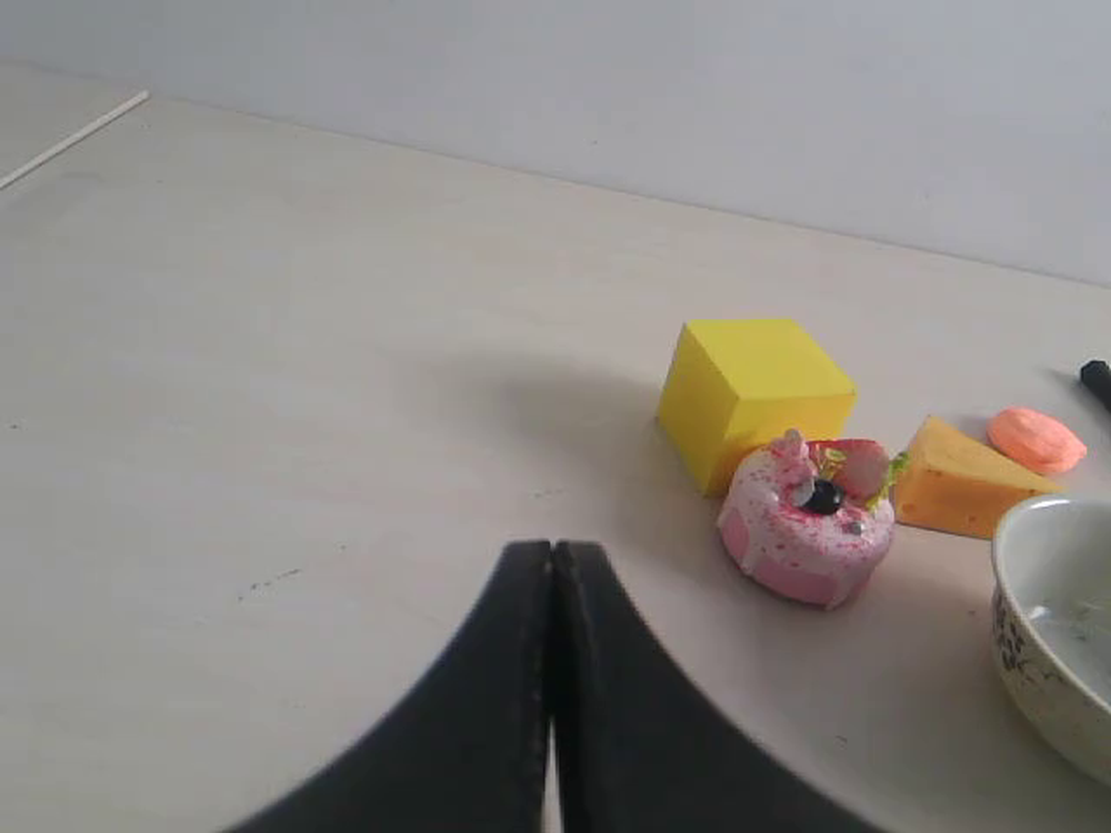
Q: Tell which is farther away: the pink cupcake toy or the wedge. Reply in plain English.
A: The wedge is farther.
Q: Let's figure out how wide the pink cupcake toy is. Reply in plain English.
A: About 2.6 inches across.
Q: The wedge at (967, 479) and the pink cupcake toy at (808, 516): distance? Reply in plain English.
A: I'd say 4.1 inches.
